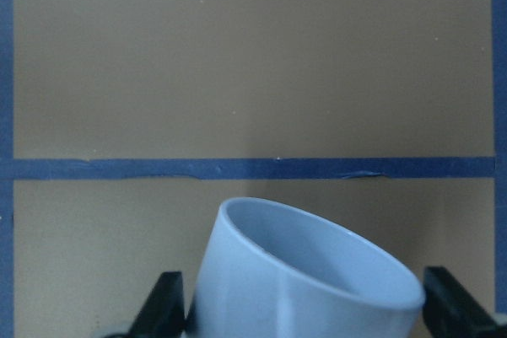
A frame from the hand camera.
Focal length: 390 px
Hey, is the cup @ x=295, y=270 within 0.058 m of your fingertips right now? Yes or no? Yes.
